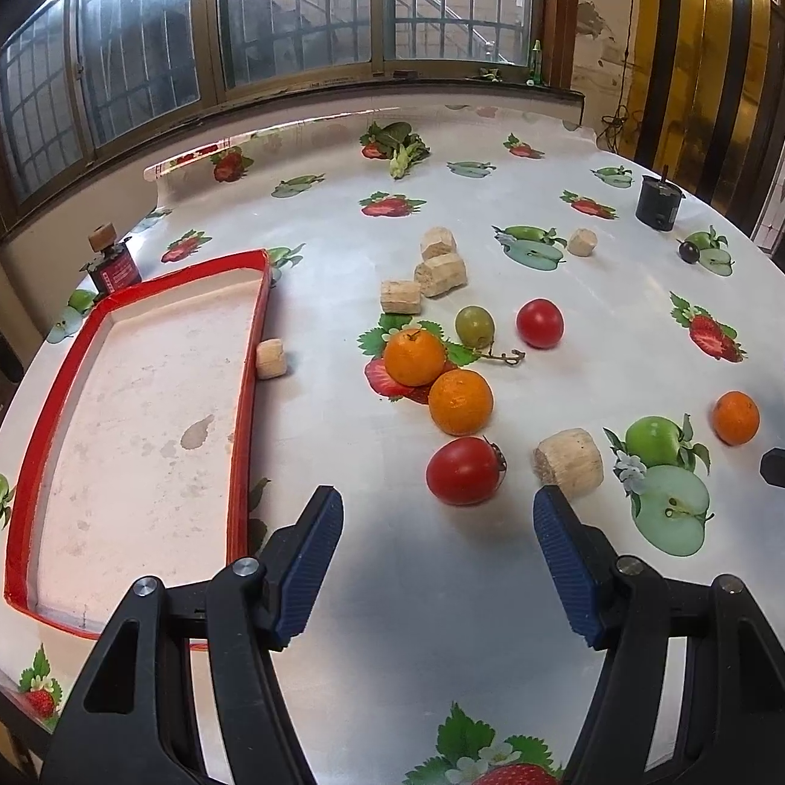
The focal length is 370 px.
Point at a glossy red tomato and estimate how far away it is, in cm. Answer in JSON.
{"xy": [464, 470], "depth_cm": 16.2}
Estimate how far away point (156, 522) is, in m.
0.16
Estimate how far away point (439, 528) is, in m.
0.17
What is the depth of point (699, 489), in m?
0.18
